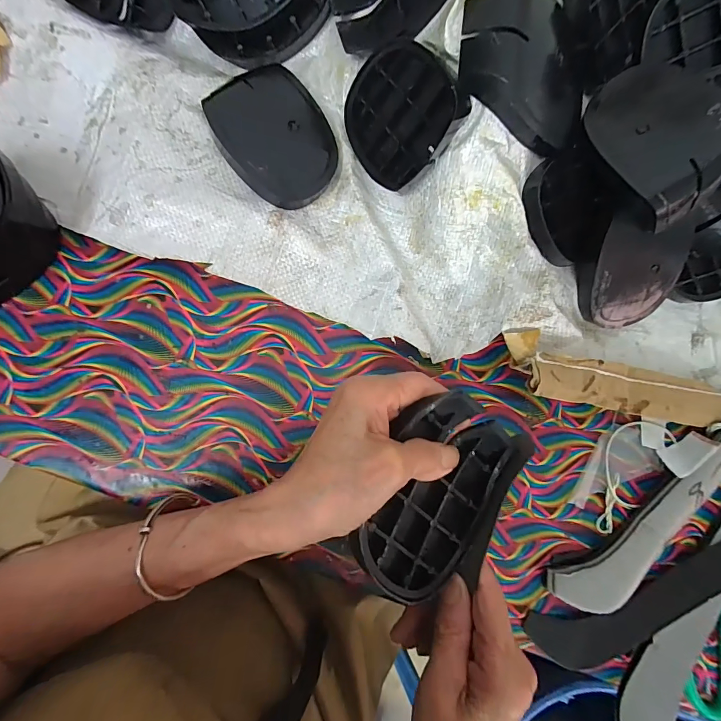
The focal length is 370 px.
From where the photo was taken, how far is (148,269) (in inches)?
11.65

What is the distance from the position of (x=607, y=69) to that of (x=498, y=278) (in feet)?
0.642

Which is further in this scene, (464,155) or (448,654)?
(464,155)

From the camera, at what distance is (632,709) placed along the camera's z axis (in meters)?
0.294

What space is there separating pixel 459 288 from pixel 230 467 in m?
0.232

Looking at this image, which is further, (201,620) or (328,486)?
(201,620)

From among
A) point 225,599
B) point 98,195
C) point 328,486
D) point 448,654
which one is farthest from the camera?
point 225,599

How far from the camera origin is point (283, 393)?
29.8 centimetres

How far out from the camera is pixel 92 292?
28.9cm

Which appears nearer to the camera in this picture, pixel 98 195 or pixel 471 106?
pixel 471 106

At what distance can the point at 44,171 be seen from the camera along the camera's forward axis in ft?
0.965

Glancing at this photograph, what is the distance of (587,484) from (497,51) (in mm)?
333

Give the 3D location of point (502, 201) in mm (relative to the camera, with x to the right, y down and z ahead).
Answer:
(105, -117, 275)

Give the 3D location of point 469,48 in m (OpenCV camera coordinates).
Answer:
(0.072, -0.205, 0.245)

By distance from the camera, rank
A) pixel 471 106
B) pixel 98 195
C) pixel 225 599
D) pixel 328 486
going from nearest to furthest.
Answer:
pixel 328 486 → pixel 471 106 → pixel 98 195 → pixel 225 599

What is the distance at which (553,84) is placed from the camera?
0.279 meters

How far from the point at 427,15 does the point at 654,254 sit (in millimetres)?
256

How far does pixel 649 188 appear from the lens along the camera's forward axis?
27.1 centimetres

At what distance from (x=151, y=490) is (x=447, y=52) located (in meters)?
0.375

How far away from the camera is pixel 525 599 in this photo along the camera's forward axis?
306mm

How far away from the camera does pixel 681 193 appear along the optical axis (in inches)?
10.81

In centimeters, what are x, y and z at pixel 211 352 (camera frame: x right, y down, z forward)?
(-11.7, -0.6, 29.4)

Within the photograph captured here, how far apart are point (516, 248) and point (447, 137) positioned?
0.095 metres
